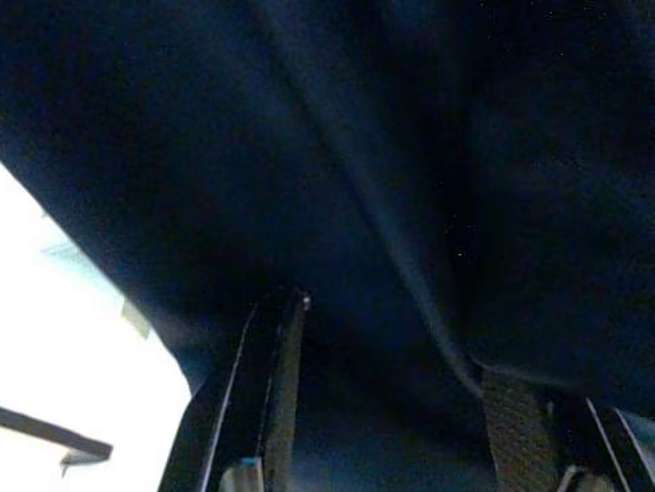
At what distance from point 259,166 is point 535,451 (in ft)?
0.18

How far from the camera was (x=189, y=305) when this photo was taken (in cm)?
10.4

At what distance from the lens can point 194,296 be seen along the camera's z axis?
103mm

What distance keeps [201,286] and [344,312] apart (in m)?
0.03

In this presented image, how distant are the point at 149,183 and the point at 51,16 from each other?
1.06 inches

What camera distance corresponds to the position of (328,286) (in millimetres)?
102

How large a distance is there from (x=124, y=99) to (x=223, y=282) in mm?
38

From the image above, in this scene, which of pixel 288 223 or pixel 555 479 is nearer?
pixel 555 479

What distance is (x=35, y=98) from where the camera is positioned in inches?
2.93

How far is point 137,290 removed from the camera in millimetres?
101

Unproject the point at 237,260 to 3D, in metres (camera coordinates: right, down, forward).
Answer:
(-0.017, 0.002, 0.100)

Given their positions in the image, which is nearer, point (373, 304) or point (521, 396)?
point (521, 396)

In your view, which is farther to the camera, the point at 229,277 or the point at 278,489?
the point at 229,277

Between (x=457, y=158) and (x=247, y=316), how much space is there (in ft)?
0.16

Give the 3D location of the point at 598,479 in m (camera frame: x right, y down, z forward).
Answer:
(0.032, 0.028, 0.063)

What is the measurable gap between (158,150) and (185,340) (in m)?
0.04

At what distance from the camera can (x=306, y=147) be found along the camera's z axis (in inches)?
3.18

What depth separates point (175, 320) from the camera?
0.346 ft

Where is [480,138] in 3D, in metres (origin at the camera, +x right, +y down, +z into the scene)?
(0.021, -0.015, 0.074)

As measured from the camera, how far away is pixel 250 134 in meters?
0.08

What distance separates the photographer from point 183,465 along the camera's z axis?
65 mm
